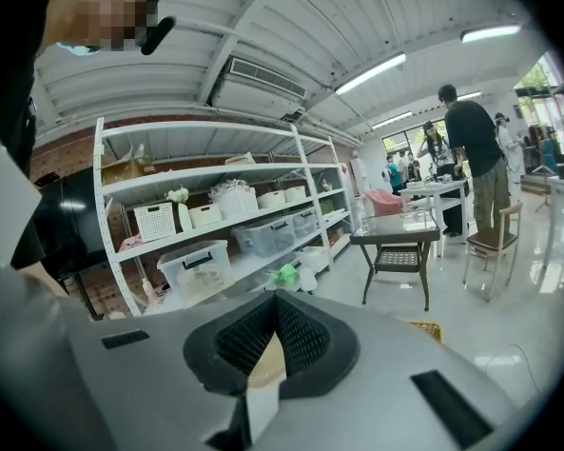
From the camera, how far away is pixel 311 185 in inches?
68.41

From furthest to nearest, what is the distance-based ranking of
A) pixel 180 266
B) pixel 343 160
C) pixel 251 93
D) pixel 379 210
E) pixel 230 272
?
pixel 343 160 > pixel 379 210 > pixel 251 93 > pixel 230 272 > pixel 180 266

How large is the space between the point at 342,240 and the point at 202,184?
86.32 inches

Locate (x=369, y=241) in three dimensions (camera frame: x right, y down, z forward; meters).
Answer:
(0.617, 0.114, 0.930)

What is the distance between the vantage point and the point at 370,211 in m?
3.33

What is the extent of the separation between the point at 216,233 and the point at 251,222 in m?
0.45

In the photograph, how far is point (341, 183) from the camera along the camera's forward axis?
2402mm

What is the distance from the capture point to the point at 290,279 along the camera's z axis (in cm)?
125.7

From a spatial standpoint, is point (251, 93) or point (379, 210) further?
point (379, 210)

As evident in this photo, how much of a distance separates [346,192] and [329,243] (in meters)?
0.99

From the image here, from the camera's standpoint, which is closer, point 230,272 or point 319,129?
point 230,272

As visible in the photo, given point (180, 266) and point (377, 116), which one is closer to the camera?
point (180, 266)

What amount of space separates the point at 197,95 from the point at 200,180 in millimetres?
1483

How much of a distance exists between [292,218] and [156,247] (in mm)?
1106

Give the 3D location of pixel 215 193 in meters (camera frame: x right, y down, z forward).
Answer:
(-0.565, -0.269, 1.129)

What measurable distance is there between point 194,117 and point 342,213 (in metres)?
2.65

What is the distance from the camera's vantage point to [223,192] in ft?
3.71

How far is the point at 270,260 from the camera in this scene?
123.1cm

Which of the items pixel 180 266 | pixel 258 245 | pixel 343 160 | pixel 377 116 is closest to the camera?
pixel 180 266

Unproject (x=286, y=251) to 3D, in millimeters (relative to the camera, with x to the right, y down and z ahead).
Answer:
(46, 248, 1347)

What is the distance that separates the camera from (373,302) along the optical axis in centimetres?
107.7

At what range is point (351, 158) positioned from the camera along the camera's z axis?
15.183 feet

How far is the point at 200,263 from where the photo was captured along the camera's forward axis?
704 mm
